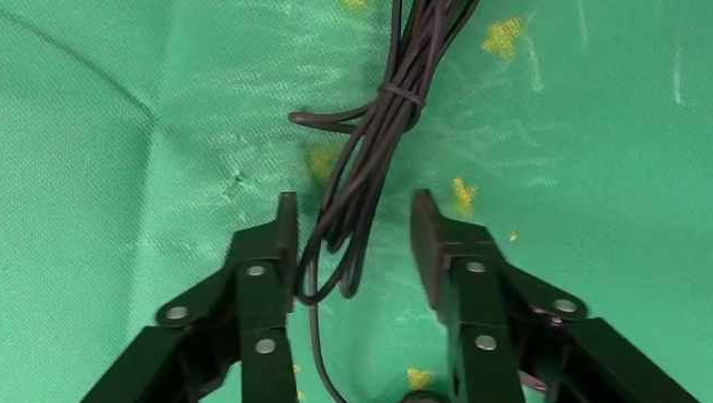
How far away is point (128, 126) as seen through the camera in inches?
6.37

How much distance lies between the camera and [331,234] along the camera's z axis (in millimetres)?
170

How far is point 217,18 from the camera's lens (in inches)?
6.23

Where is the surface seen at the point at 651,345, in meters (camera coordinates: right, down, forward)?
(0.126, 0.062, 0.214)

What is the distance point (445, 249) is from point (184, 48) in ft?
0.351

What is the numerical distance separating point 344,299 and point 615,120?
12.3cm

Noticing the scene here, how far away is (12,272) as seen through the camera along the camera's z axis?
0.549 feet

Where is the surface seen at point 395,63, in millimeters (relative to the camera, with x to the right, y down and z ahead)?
(13, -46, 163)

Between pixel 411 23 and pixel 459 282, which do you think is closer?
pixel 459 282

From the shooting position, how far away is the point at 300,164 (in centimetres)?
17.4

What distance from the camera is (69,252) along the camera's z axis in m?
0.169

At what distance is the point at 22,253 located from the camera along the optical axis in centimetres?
16.6

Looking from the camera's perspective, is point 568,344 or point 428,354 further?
point 428,354

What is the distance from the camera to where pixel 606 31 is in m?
0.179

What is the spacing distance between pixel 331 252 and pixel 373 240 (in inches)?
0.70

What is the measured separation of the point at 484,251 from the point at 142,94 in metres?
0.121

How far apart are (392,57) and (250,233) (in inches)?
2.96

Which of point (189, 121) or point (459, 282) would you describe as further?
point (189, 121)

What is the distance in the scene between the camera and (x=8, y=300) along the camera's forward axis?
0.555 ft

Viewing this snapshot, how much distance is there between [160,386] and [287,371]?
2.5cm

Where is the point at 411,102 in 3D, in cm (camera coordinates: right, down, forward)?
(1.8, -3.3, 16.2)
